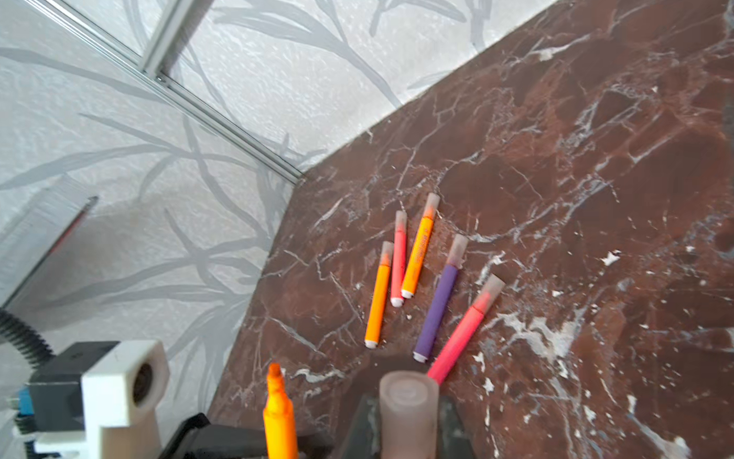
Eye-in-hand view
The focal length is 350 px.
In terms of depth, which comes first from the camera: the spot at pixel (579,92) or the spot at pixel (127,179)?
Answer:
The spot at pixel (579,92)
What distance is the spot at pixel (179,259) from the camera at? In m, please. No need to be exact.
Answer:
0.79 m
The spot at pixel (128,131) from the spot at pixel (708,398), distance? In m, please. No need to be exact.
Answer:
0.95 m
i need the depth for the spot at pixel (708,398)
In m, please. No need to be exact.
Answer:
0.20 m
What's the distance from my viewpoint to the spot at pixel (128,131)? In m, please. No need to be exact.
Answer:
0.78 m
